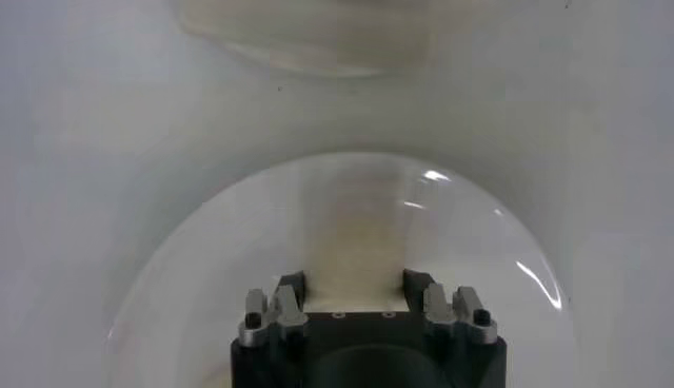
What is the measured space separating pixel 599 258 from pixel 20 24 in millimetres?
436

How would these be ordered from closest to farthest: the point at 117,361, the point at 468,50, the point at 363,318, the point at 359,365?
1. the point at 359,365
2. the point at 363,318
3. the point at 117,361
4. the point at 468,50

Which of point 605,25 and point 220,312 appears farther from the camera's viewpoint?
point 605,25

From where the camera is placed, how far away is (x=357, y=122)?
24.3 centimetres

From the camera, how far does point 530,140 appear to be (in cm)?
25.9

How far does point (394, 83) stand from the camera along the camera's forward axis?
246 millimetres

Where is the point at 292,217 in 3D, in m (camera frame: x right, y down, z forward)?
(-0.030, 0.011, 0.223)

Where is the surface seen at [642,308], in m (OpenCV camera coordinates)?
(0.239, 0.085, 0.271)

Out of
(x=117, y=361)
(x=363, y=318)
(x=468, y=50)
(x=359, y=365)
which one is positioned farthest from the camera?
(x=468, y=50)

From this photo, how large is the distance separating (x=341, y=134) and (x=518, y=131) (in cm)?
13.3

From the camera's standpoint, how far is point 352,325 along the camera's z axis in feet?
0.509

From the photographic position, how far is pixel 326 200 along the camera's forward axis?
225 millimetres

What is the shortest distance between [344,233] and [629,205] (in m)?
0.228

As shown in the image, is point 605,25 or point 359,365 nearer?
point 359,365

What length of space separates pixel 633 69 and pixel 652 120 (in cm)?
4.3

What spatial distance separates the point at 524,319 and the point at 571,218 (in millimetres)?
86

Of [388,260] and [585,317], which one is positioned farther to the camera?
[585,317]

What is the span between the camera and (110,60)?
0.736ft

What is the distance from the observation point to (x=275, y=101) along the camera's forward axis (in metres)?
0.236

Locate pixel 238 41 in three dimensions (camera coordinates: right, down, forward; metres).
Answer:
(-0.068, -0.107, 0.233)

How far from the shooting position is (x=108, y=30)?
0.224m

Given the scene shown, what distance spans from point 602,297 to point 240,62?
0.321 meters

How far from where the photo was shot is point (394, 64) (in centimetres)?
24.6
